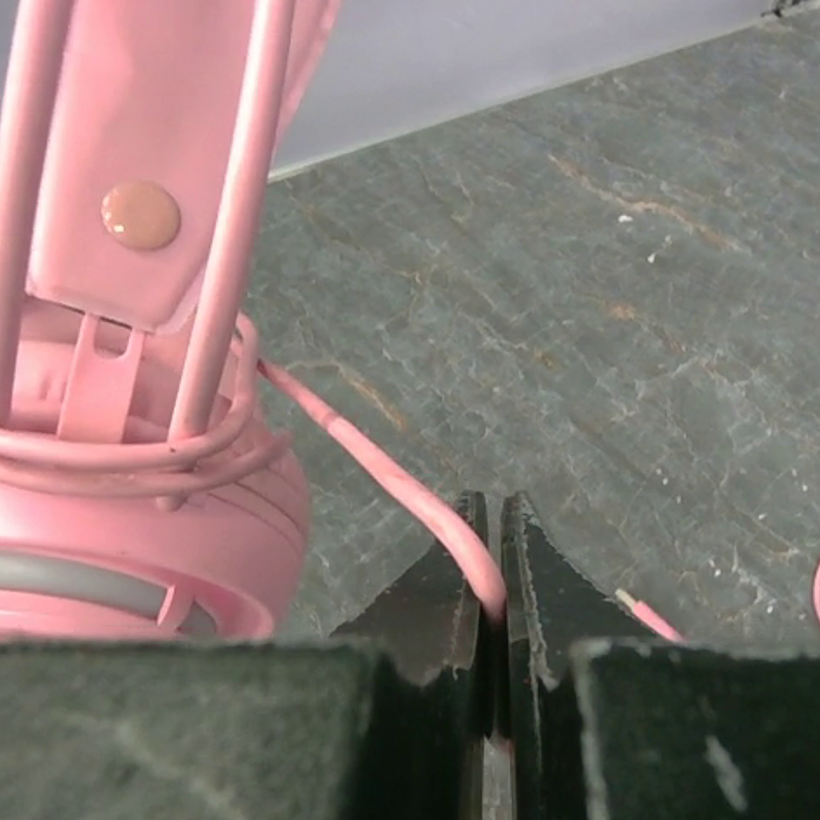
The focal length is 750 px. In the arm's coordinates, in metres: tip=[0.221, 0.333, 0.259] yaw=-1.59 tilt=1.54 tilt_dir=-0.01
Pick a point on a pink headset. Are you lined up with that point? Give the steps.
Pink headset: pixel (44, 488)
Spot straight below the gripper: (535, 781)
Gap right in the picture ≈ -0.075 m
Gap up in the picture ≈ -0.009 m (as if seen from straight overhead; perspective puts the point's pixel above the landing spot)
Picture right, in the arm's axes = (cos(yaw), sin(yaw)) = (cos(-1.59), sin(-1.59)) = (-0.019, -1.000)
Picture up, in the arm's axes = (-sin(yaw), cos(yaw)) = (1.000, -0.019)
Move = gap right × picture right + gap up × picture up = -0.075 × (-0.019, -1.000) + (-0.009) × (1.000, -0.019) = (-0.008, 0.075) m
Target = tip + move = (0.221, 0.333) + (-0.008, 0.075) = (0.213, 0.408) m
Length of the move = √((-0.008)² + 0.075²) = 0.075 m
Lined up (within 0.02 m)? 0.075 ≥ 0.02, so no
